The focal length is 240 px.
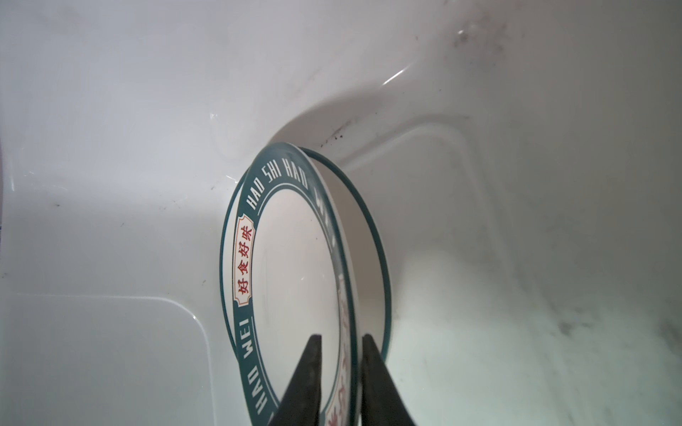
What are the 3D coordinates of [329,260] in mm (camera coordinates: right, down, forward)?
(-6, 25, 127)

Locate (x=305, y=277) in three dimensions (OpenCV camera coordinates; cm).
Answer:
(-2.1, 3.9, 14.6)

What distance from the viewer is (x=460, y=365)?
112 millimetres

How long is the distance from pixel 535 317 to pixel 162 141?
23.2 cm

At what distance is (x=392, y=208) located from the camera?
0.435 feet

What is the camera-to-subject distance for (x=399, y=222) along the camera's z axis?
0.427 ft

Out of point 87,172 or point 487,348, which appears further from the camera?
point 87,172

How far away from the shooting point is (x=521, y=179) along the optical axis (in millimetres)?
96

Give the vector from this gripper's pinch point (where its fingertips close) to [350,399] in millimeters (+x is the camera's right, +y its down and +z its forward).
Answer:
(4, 6, -19)

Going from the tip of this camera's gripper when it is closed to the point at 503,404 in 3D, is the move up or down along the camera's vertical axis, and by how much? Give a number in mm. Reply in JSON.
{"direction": "down", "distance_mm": 27}

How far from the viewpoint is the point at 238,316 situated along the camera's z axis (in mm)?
205

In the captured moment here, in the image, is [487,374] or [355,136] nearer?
[487,374]

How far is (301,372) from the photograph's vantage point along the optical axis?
0.239 feet

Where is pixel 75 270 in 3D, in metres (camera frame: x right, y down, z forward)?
(-0.182, 0.039, 0.164)

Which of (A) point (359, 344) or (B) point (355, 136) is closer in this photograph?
(A) point (359, 344)

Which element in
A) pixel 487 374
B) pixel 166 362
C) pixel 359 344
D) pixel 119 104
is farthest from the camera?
pixel 166 362

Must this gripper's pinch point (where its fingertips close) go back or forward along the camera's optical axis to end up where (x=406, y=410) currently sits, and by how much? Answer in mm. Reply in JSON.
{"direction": "back", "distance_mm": 33}

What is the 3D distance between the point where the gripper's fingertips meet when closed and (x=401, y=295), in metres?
0.050

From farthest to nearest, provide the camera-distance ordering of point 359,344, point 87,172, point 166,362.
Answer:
point 166,362 → point 87,172 → point 359,344

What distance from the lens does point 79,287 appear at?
0.164 m

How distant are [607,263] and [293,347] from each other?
0.162m

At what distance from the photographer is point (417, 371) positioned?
0.408 feet

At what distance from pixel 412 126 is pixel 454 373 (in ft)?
0.373

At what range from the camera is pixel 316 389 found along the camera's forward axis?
0.069m

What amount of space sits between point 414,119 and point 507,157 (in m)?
0.044

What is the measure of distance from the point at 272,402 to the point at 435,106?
204 millimetres

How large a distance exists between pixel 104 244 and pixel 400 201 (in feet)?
0.702
